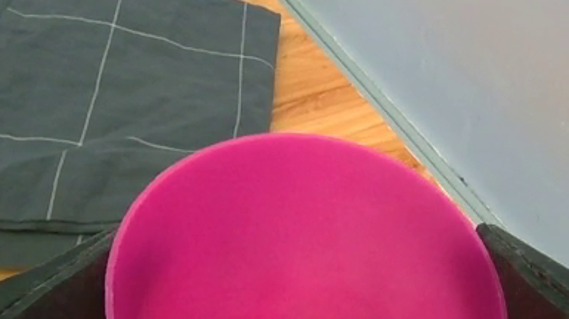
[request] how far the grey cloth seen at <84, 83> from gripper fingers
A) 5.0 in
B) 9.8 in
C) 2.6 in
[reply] B
